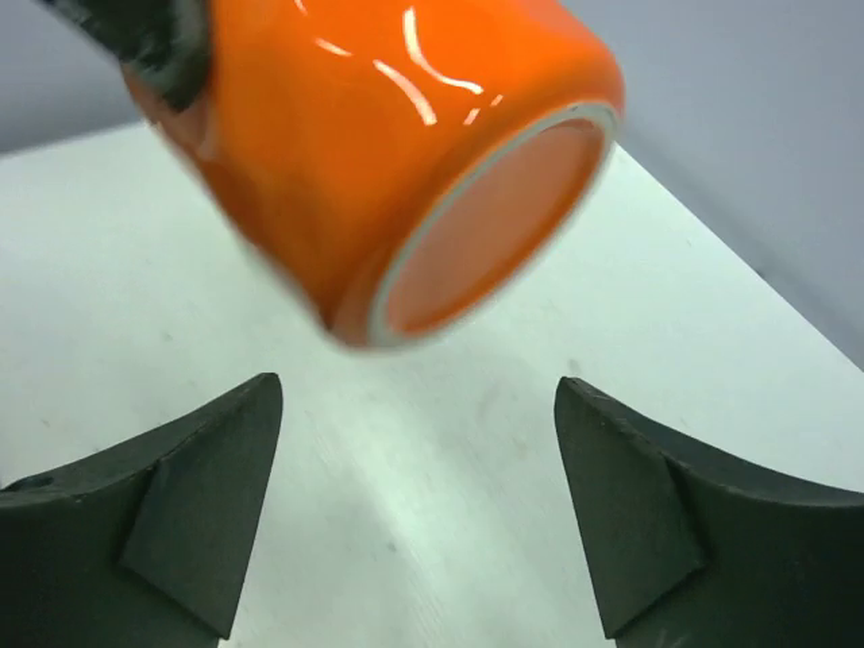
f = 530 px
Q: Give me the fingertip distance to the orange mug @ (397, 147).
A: Roughly 8.2 centimeters
